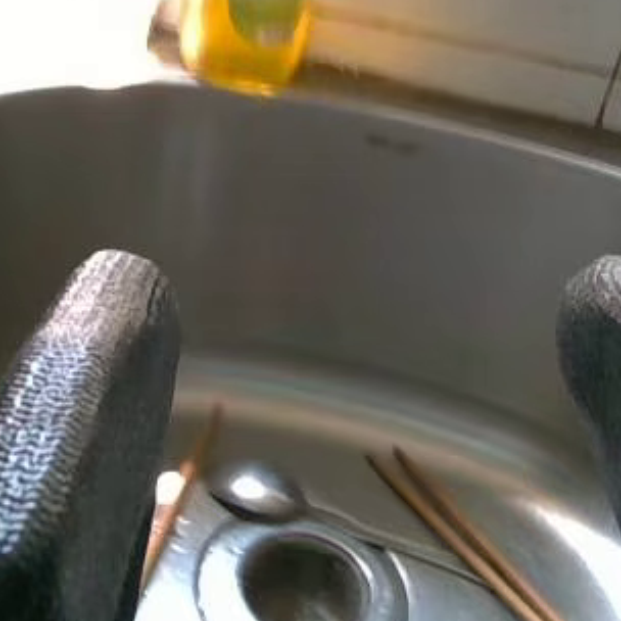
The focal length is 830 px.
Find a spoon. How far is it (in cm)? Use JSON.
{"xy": [256, 491], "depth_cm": 46.4}
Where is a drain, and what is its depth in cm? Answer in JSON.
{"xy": [301, 599], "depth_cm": 41.8}
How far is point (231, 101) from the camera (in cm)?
45.4
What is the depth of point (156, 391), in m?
0.091
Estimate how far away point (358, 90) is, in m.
0.479
